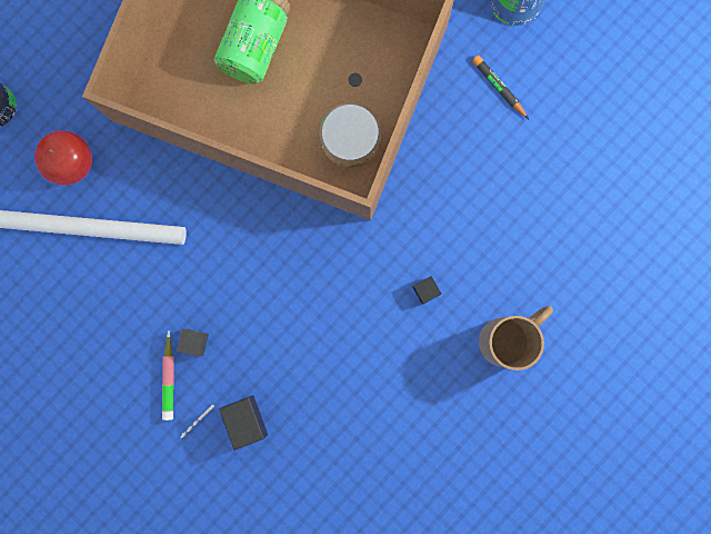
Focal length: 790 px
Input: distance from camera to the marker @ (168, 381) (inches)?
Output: roughly 42.9 in
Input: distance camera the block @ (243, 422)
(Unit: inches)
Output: roughly 41.4 in
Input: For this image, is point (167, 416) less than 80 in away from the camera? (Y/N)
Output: Y
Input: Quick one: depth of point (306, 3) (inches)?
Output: roughly 44.9 in
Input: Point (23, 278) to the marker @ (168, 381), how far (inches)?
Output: roughly 10.2 in
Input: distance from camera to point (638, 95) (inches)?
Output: roughly 44.2 in
